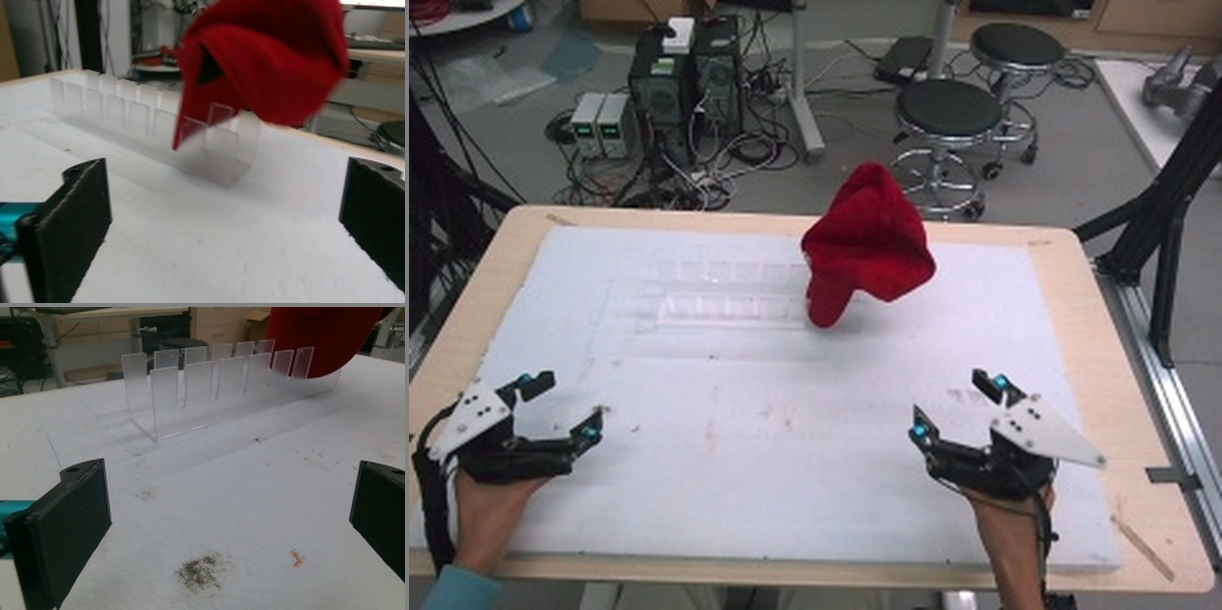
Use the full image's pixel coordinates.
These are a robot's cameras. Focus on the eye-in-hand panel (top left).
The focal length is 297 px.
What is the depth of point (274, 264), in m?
0.237
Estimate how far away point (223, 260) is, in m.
0.237
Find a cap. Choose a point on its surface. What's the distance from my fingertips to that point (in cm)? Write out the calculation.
Where the fingertips would meet: at (217, 180), depth ~ 11.2 cm
Cap: at (266, 54), depth ~ 22.6 cm
Forward = object depth - fingertip depth = 22.6 - 11.2 = 11.4 cm
Right of the fingertips ~ 4.7 cm
Down from the fingertips ~ -8.9 cm
Straight-line distance = sqrt(forward**2 + right**2 + down**2) = sqrt(11.4**2 + 4.7**2 + (-8.9)**2) = 15.2 cm
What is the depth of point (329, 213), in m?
0.297
